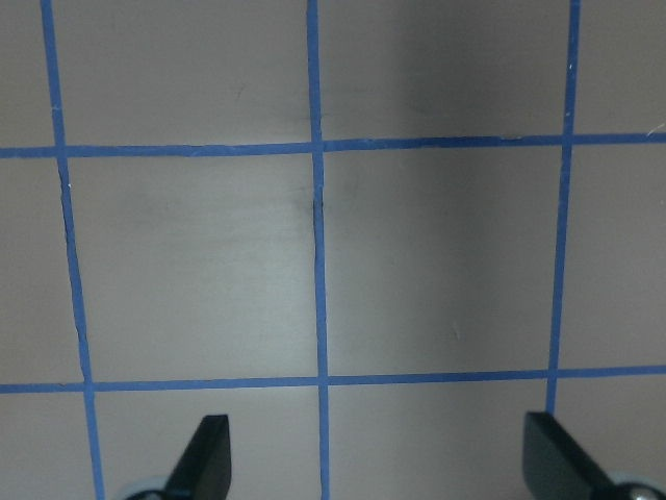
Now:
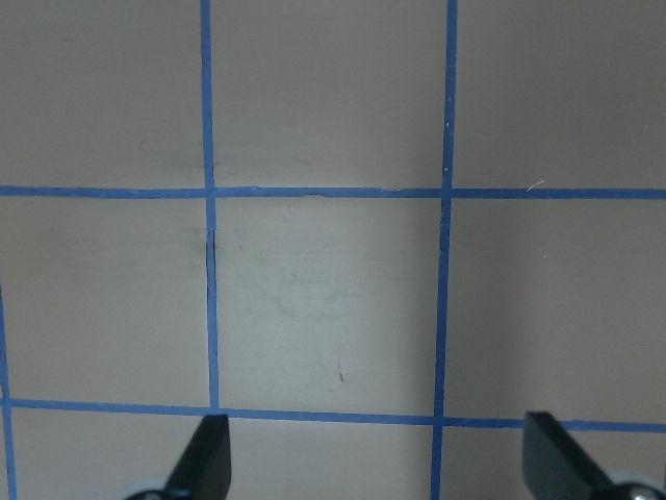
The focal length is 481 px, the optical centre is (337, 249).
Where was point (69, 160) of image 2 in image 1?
[154, 115]
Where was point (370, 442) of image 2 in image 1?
[485, 399]
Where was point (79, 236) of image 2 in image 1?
[169, 200]
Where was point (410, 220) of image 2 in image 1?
[530, 169]
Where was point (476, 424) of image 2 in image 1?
[589, 374]
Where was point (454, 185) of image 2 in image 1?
[575, 131]
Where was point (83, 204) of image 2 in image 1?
[173, 164]
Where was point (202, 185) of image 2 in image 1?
[308, 139]
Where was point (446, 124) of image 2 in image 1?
[569, 67]
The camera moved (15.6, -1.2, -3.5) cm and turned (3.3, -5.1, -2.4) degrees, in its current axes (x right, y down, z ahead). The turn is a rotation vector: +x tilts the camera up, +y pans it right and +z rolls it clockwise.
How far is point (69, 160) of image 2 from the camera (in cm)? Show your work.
In image 1: (154, 115)
Lens distortion: small
Without the rotation = (154, 115) rotated by (-3.3, 5.1, 2.4) degrees = (209, 141)
Shift in x = 209 - 69 = 140 px
Pixels from centre = 209 - 337 = -128 px
Depth = (focal length · move right - pixels from centre · move ahead) / shift = (481 · 15.6 - (-128) · (-3.5)) / 140 = (7503.6 - 448) / 140 = 7055.6 / 140 = 50.4 cm
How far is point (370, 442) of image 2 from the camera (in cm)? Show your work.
In image 1: (485, 399)
Lens distortion: small
Without the rotation = (485, 399) rotated by (-3.3, 5.1, 2.4) degrees = (530, 443)
Shift in x = 530 - 370 = 160 px
Pixels from centre = 530 - 337 = 193 px
Depth = (focal length · move right - pixels from centre · move ahead) / shift = (481 · 15.6 - 193 · (-3.5)) / 160 = (7503.6 - (-675.5)) / 160 = 8179.1 / 160 = 51.1 cm
